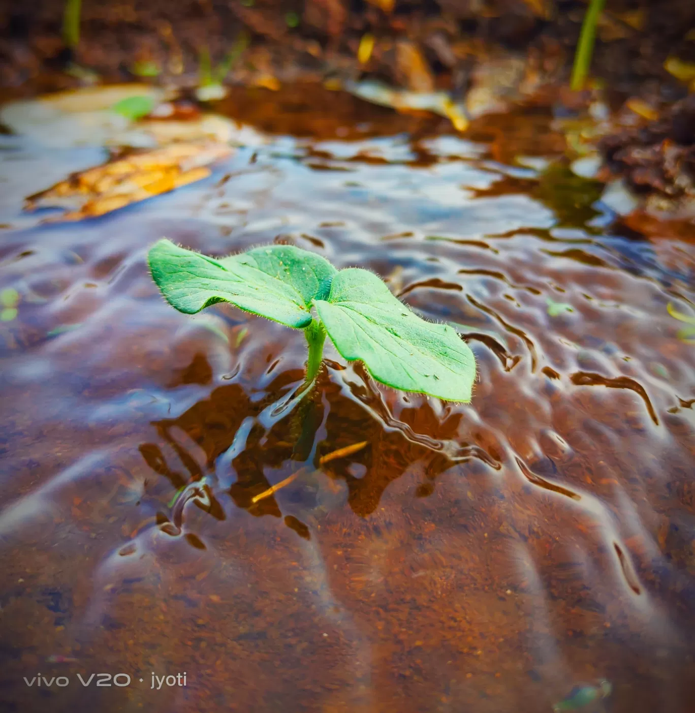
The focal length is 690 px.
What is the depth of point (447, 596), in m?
0.114
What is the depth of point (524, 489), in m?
0.127
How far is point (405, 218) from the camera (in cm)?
20.7
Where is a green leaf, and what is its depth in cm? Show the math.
Location: (243, 281)
Endpoints: (152, 274), (324, 286)
Size in the image = sqrt((324 - 152)**2 + (286 - 274)**2) = 172 px
Real size ~ 3.1 cm
Distance = focal length * real size / size in the image = 690 * 3.1 / 172 = 12.4 cm
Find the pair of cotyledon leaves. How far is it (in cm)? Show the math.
Location: (334, 305)
Endpoints: (154, 248), (473, 368)
Size in the image = sqrt((473 - 154)**2 + (368 - 248)**2) = 341 px
Real size ~ 5.9 cm
Distance = focal length * real size / size in the image = 690 * 5.9 / 341 = 11.9 cm
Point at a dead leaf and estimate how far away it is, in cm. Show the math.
Location: (130, 179)
Endpoints: (26, 209), (231, 149)
Size in the image = sqrt((231 - 26)**2 + (209 - 149)**2) = 214 px
Real size ~ 6.6 cm
Distance = focal length * real size / size in the image = 690 * 6.6 / 214 = 21.3 cm
